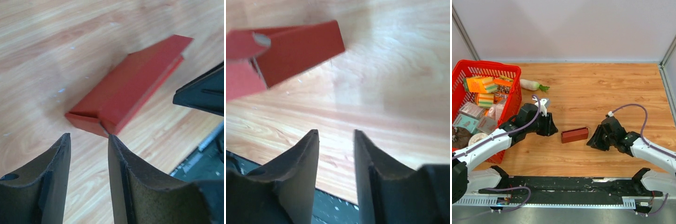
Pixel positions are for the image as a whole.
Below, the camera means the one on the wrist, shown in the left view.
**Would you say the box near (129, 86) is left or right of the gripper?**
right

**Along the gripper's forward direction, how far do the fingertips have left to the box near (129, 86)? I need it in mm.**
about 61 millimetres

